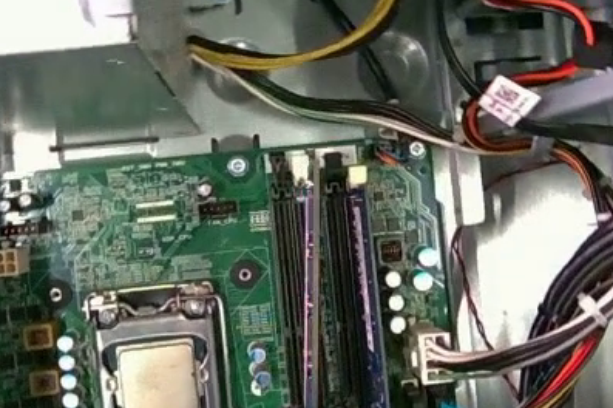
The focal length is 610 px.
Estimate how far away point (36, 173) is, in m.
0.24
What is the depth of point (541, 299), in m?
0.27
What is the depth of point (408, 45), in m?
0.26
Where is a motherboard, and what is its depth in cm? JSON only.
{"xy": [81, 333], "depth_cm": 24.2}
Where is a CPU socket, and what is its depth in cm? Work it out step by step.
Location: (156, 333)
Edges: (99, 378), (216, 367)
Size in the image = √((216 − 99)² + (378 − 367)²) = 118 px
True size ≈ 4.5 cm
Depth = focal length × true size / size in the image = 610 × 4.5 / 118 = 23.3 cm
